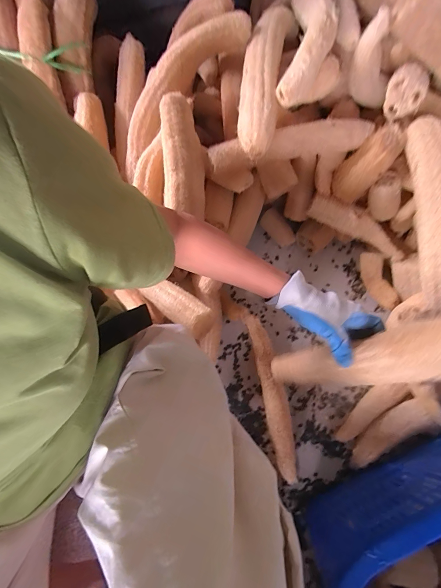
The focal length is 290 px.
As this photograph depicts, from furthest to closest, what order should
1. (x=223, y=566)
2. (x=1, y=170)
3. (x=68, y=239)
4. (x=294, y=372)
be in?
(x=294, y=372)
(x=223, y=566)
(x=68, y=239)
(x=1, y=170)

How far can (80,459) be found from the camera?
0.308m

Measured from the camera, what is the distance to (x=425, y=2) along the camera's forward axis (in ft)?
1.860

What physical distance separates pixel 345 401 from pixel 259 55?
0.792 metres

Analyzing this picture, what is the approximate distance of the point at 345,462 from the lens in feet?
2.145

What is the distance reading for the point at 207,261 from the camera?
1.338 ft

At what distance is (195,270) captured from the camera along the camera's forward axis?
434mm

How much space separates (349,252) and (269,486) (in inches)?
30.18

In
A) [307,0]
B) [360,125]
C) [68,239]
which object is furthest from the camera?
[307,0]

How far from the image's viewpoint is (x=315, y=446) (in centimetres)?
67.4

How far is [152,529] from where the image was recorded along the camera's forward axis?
9.27 inches

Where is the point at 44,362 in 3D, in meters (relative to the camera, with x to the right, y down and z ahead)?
(-0.115, 0.049, 0.202)

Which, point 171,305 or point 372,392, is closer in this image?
point 171,305

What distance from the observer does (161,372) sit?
0.362 metres

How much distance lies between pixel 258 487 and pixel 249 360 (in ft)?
1.507

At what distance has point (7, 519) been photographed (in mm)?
288

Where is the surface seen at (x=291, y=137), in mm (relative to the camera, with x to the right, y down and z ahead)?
(157, -318, 640)

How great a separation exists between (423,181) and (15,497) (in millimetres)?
800

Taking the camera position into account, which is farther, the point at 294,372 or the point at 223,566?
the point at 294,372

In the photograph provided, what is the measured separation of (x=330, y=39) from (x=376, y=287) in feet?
1.886

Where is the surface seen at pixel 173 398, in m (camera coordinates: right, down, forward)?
(-0.054, 0.133, 0.348)

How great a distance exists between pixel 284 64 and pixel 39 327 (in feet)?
2.692

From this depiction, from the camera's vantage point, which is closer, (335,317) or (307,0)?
(335,317)
